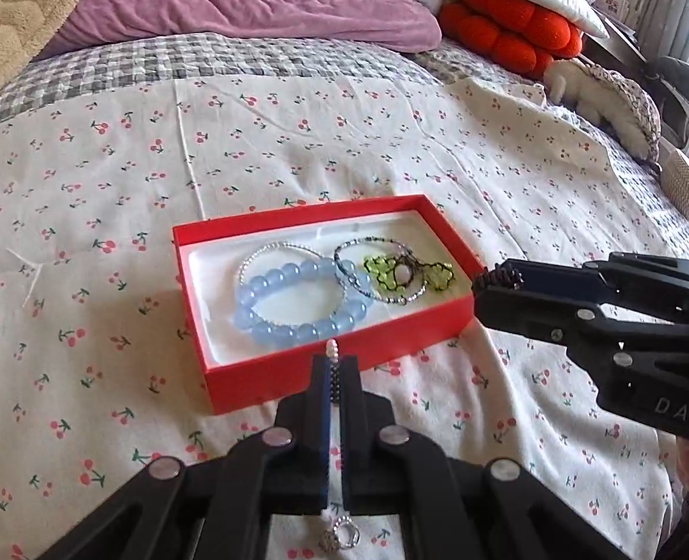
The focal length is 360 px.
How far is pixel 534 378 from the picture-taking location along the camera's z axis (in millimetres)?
247

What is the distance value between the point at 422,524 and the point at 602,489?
0.263 metres

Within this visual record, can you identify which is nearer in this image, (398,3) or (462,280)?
(462,280)

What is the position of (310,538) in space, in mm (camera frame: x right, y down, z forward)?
(-17, 135, 152)

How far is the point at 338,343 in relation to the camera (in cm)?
17.2

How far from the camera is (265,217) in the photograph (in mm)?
212

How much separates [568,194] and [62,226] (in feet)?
1.883

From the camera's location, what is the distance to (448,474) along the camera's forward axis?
6.4 centimetres

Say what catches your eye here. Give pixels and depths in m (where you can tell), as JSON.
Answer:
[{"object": "red box", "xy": [290, 381], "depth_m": 0.184}, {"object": "red-orange cushion", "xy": [513, 23], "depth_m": 0.652}, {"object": "grey checked cover", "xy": [173, 65], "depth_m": 0.328}, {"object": "thin beaded strand", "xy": [331, 352]}, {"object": "ring-shaped clasp", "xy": [341, 536]}, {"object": "cherry-print sheet", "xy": [56, 258], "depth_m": 0.198}]

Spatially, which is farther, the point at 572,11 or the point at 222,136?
the point at 572,11

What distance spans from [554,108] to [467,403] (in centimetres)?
55.3

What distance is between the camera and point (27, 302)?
0.561ft

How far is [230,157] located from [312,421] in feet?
0.942

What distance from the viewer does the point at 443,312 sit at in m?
0.204

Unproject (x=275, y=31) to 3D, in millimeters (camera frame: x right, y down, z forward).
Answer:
(-113, -419, 496)

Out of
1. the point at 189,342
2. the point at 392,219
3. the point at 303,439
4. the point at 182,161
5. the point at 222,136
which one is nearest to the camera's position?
the point at 303,439

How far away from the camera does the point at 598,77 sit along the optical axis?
598mm

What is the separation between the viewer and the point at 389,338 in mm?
196
